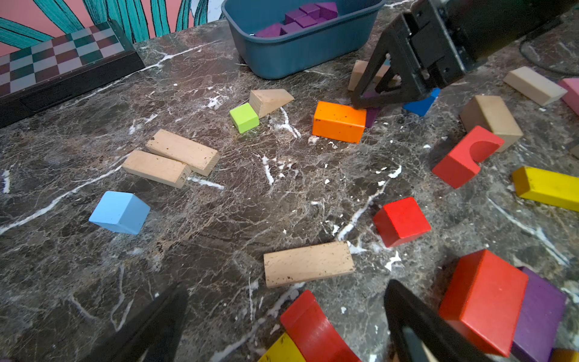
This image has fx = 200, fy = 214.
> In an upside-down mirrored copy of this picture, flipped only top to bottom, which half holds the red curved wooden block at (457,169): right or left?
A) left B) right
B
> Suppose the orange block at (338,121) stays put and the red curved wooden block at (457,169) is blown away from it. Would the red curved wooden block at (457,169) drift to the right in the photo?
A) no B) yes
B
